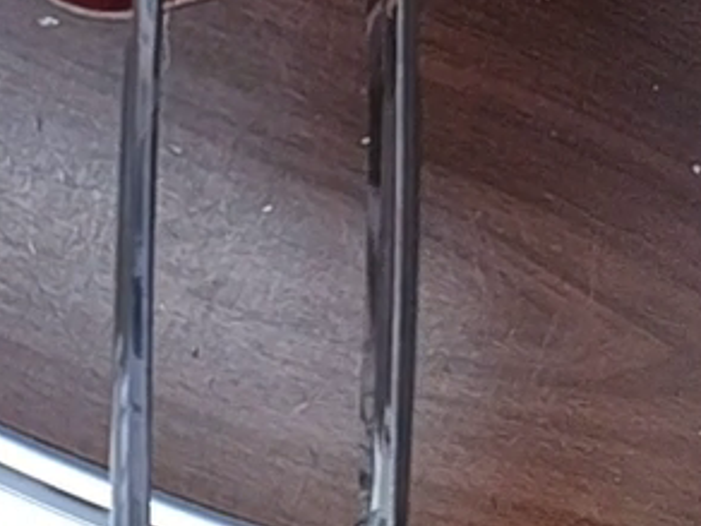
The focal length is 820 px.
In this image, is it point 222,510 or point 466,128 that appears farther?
point 222,510

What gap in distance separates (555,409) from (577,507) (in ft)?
0.119

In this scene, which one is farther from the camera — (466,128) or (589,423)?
(589,423)

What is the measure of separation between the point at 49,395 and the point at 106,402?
18mm

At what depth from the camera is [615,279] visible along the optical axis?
0.215 m

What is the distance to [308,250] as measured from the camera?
0.212 metres

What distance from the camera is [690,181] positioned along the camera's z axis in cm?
20.7

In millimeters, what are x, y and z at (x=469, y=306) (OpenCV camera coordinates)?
(32, 12, 217)

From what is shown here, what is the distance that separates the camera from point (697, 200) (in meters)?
0.209

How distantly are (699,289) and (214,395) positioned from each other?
138mm

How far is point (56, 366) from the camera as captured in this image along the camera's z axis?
22.2 cm

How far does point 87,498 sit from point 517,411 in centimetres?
13.0

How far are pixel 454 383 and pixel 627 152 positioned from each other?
0.077 m

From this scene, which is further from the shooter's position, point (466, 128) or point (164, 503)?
point (164, 503)

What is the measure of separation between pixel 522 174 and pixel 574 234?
22mm

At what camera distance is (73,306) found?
217mm

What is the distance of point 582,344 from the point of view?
0.220 m

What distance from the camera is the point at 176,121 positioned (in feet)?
0.661

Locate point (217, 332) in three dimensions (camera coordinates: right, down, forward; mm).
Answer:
(-36, 19, 219)

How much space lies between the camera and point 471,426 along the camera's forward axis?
0.746ft

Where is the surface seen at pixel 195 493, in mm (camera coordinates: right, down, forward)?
(-44, 69, 234)
